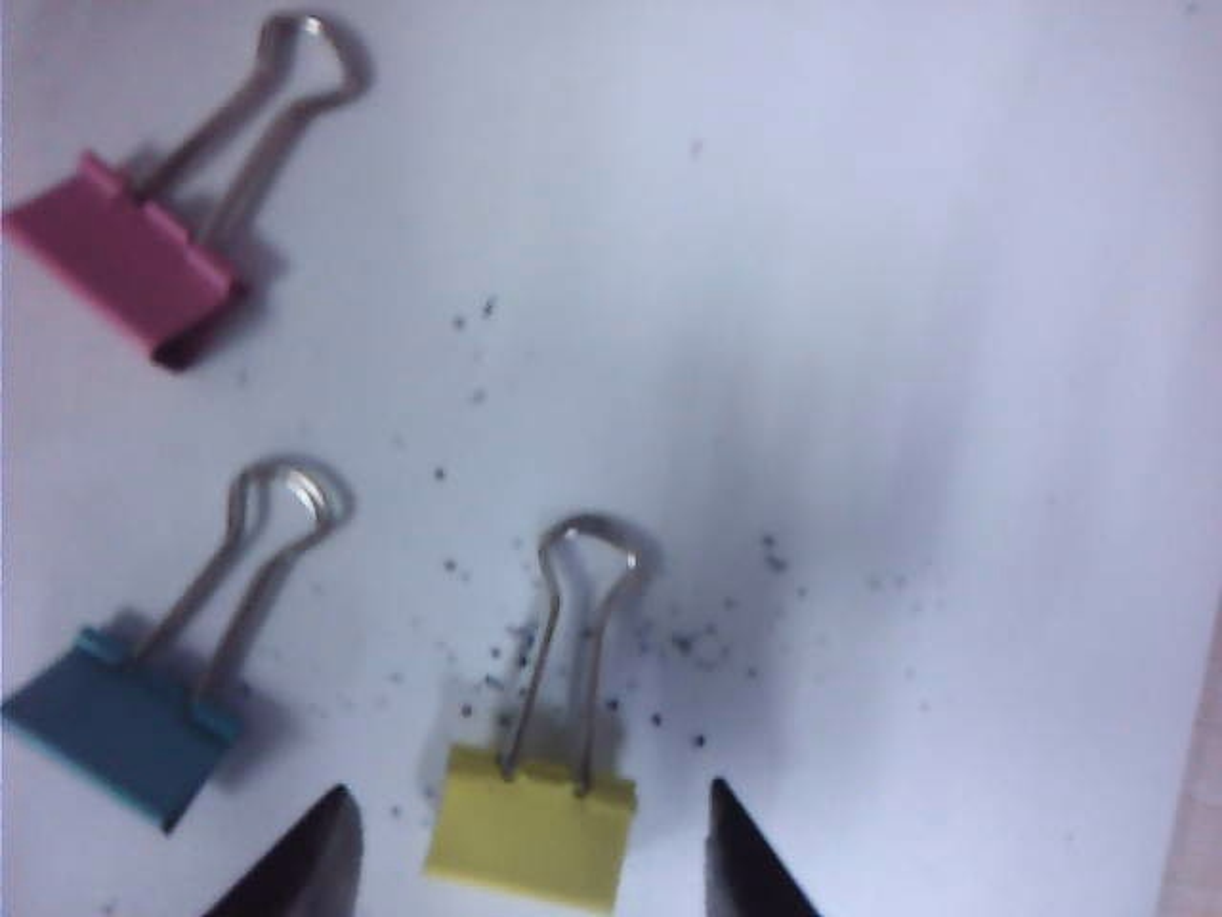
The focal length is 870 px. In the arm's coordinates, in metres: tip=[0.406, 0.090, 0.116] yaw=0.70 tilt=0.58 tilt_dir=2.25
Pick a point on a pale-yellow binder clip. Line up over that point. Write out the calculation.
Pale-yellow binder clip: pixel (529, 830)
Spot straight below the gripper: (559, 722)
Gap right in the picture ≈ -0.003 m
Gap up in the picture ≈ -0.012 m
Picture right, in the arm's axes = (cos(yaw), sin(yaw)) = (cos(0.70), sin(0.70)) = (0.765, 0.644)
Picture up, in the arm's axes = (-sin(yaw), cos(yaw)) = (-0.644, 0.765)
Move = gap right * picture right + gap up * picture up = -0.003 * (0.765, 0.644) + (-0.012) * (-0.644, 0.765) = (0.005, -0.011) m
Target = tip + move = (0.406, 0.090) + (0.005, -0.011) = (0.411, 0.079) m
Length of the move = sqrt(0.005^2 + (-0.011)^2) = 0.012 m
Lined up before the move (within 0.02 m)? 0.012 < 0.02, so yes
